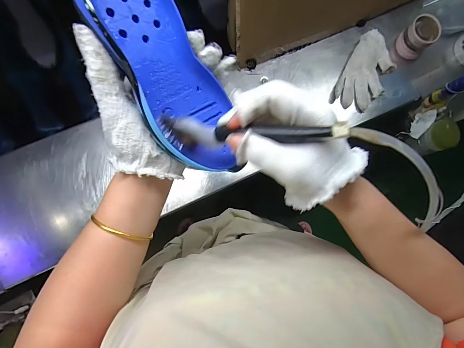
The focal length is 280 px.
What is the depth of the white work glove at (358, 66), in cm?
62.5
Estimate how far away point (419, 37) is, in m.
0.598
